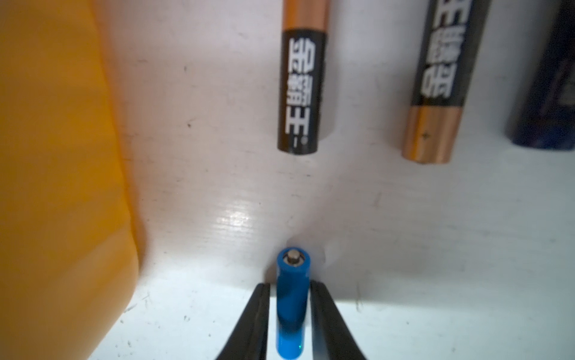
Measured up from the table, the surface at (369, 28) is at 0.0 inches.
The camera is 2.9 inches above the table.
